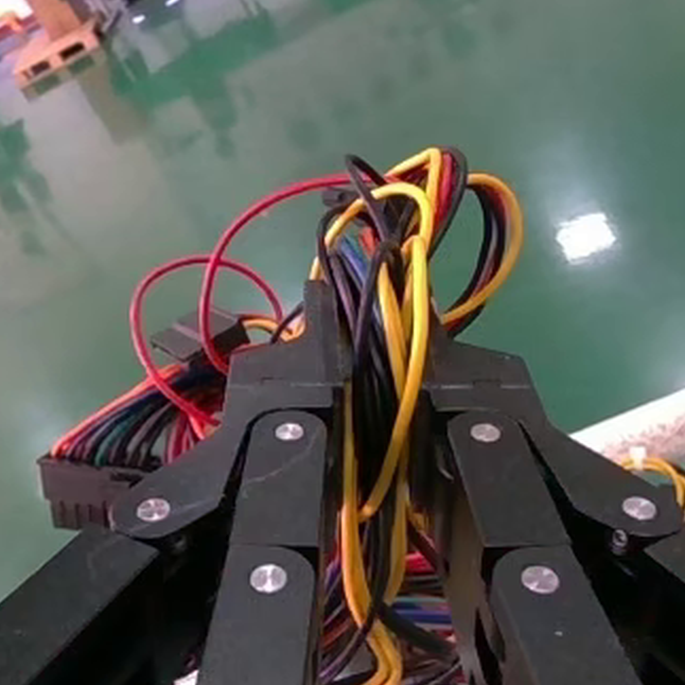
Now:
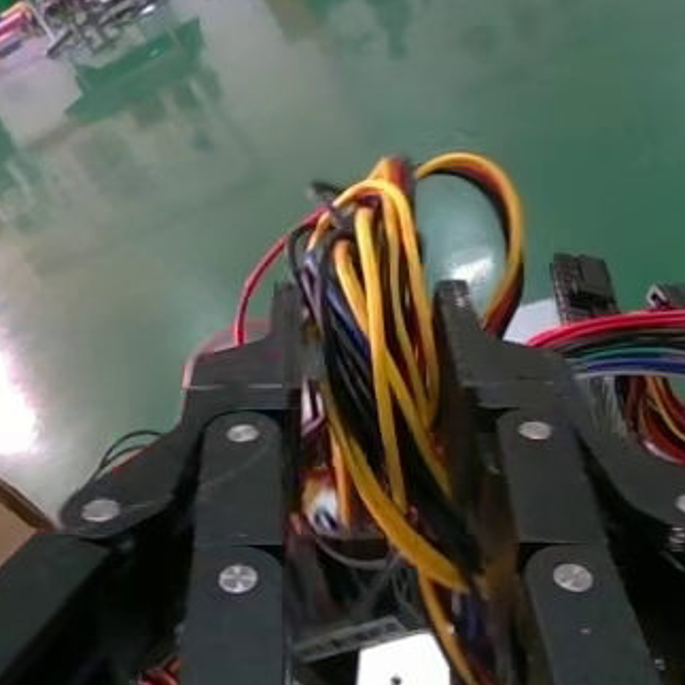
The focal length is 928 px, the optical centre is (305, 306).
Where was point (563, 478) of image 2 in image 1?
on the gripper
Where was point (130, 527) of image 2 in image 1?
on the gripper
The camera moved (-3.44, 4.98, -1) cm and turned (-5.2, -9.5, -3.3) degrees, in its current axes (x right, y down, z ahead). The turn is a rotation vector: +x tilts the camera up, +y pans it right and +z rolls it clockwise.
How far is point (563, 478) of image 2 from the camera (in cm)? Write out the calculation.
In image 1: it moves with the camera, so can't triangulate
Estimated depth ≈ 10.1 cm
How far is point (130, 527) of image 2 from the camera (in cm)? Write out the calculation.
In image 1: it moves with the camera, so can't triangulate
Estimated depth ≈ 9.6 cm
